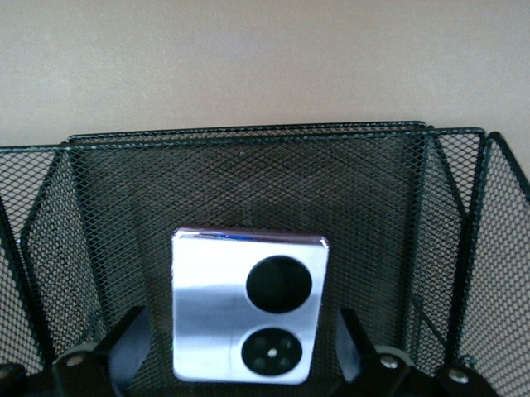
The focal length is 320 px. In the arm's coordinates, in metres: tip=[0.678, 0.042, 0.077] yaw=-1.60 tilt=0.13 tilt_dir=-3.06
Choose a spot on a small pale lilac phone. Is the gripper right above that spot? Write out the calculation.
Small pale lilac phone: pixel (248, 306)
Going straight down, the gripper lands at: (245, 316)
Error right in the image ≈ 0.002 m
Error up in the image ≈ 0.010 m
Image right, in the arm's axes = (cos(yaw), sin(yaw)) = (cos(-1.60), sin(-1.60)) = (-0.029, -1.000)
Image up, in the arm's axes = (-sin(yaw), cos(yaw)) = (1.000, -0.029)
Move = error right · image right + error up · image up = 0.002 · (-0.029, -1.000) + 0.010 · (1.000, -0.029) = (0.010, -0.002) m
Goal = tip + move = (0.678, 0.042) + (0.010, -0.002) = (0.688, 0.040) m
Distance to move = √(0.010² + (-0.002)²) = 0.010 m
Lined up (within 0.02 m)? 0.010 < 0.02, so yes
